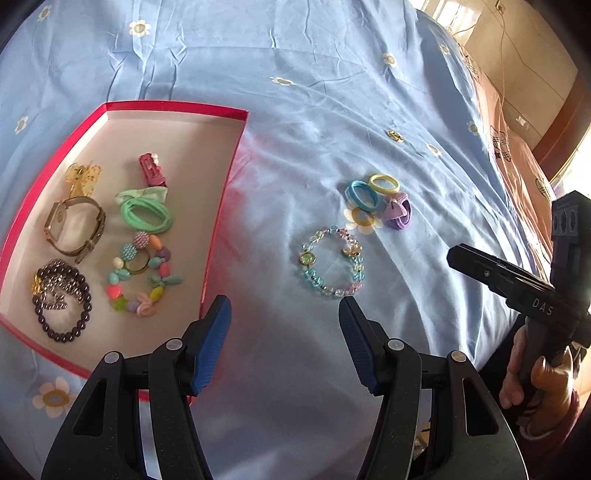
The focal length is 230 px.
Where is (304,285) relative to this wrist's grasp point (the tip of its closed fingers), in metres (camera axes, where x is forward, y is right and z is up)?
(0.031, 0.014, 0.004)

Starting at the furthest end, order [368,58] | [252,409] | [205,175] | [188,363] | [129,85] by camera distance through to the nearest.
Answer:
1. [368,58]
2. [129,85]
3. [205,175]
4. [252,409]
5. [188,363]

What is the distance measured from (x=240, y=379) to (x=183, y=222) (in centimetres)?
12.5

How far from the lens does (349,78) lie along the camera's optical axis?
0.395 metres

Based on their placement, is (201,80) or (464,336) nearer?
(464,336)

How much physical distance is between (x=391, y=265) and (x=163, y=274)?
0.612 feet

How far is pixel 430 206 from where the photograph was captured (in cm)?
26.1

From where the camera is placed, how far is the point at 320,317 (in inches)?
5.86

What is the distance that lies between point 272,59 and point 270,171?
1.060 feet

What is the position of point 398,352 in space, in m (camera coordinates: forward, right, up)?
(0.067, 0.041, -0.039)

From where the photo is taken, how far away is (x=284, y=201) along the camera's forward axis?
206 mm

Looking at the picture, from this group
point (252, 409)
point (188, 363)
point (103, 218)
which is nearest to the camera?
point (188, 363)

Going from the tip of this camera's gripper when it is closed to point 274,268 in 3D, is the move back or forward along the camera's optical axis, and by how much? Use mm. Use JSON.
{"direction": "forward", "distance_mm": 35}

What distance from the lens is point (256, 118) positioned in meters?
0.266

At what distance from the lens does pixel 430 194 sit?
27.3cm

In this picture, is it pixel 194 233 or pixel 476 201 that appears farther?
pixel 476 201

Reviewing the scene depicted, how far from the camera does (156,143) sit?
0.682ft

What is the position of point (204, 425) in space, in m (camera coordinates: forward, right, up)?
(0.100, -0.050, -0.113)

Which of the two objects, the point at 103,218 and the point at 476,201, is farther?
the point at 476,201

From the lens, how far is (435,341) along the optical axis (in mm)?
149

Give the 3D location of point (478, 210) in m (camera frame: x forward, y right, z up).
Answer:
(0.292, 0.341, 0.058)

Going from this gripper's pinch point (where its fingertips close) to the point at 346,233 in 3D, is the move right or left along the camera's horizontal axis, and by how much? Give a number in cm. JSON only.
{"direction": "right", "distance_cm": 5.6}

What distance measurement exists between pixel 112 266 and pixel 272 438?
16.3cm

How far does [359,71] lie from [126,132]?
49.2cm

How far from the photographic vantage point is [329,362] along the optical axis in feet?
0.431

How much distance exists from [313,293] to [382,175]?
0.594 feet

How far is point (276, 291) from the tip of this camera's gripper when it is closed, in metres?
0.025
